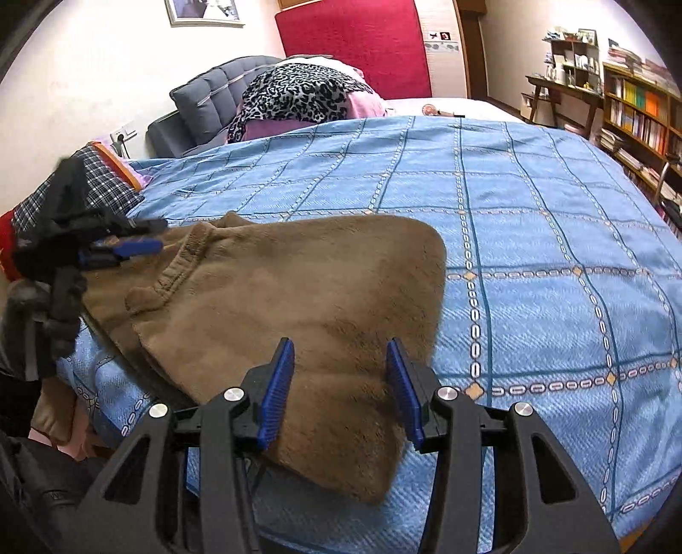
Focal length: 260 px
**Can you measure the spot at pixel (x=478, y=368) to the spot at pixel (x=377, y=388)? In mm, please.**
84 mm.

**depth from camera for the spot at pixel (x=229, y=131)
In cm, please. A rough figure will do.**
118 cm.

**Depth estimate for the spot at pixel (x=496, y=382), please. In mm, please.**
143 mm.

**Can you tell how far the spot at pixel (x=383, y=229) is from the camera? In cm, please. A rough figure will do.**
20 cm.

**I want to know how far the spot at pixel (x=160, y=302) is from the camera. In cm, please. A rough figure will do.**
19 cm.

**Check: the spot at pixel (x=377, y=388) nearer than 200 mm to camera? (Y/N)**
Y.

